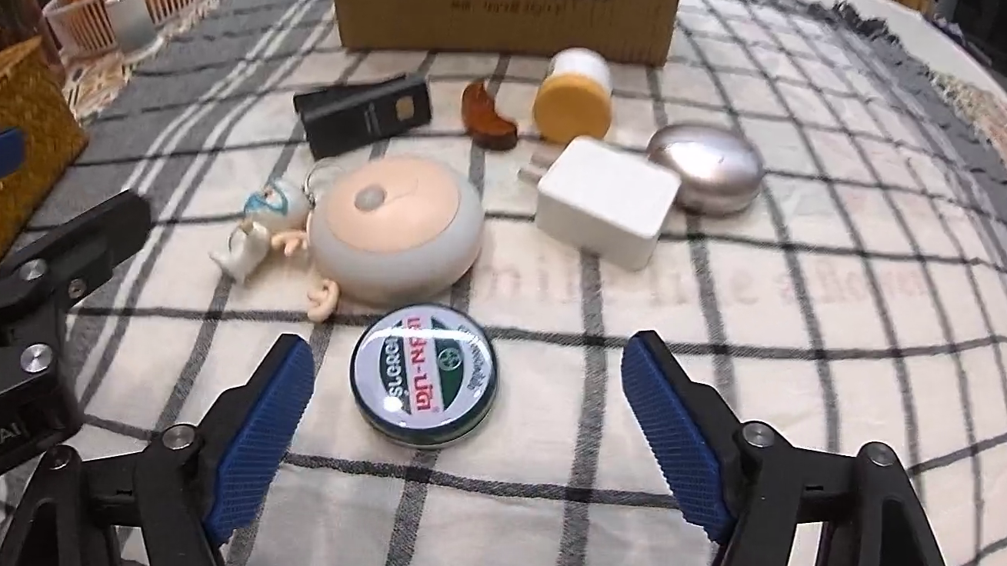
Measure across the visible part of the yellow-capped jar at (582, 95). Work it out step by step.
Physical size ≈ 3.8 cm
Opposite edges: (534, 97), (611, 95)
Apparent size = √((611 - 534)² + (97 - 95)²) = 77 px
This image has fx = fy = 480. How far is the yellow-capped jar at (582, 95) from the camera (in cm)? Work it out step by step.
Depth = focal length · physical size / apparent size = 480 · 3.8 / 77 = 23.7 cm
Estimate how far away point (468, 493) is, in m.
0.131
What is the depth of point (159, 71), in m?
0.339
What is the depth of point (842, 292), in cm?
17.1
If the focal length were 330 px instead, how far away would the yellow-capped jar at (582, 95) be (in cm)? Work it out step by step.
Depth = focal length · physical size / apparent size = 330 · 3.8 / 77 = 16.3 cm
